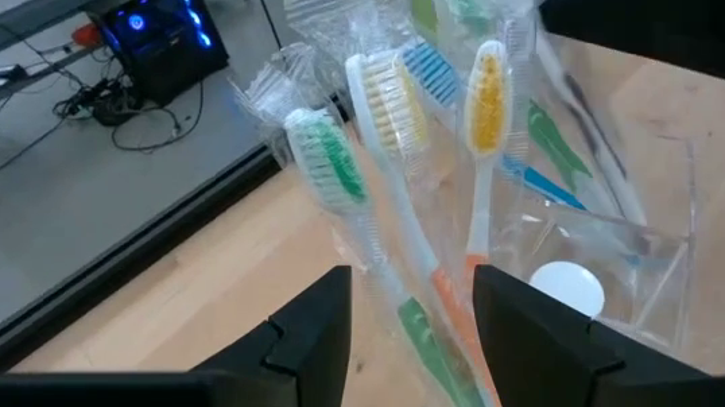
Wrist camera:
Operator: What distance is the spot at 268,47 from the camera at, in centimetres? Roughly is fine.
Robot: It's roughly 240 centimetres from the lens.
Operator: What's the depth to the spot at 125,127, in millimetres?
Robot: 2144 millimetres or so.
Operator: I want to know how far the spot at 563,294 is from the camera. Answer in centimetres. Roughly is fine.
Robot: Its depth is about 14 centimetres.
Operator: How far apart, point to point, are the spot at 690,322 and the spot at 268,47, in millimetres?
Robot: Looks like 2466 millimetres.
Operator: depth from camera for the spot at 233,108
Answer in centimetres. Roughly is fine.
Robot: About 205 centimetres.
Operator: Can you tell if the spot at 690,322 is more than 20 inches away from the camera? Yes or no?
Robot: no
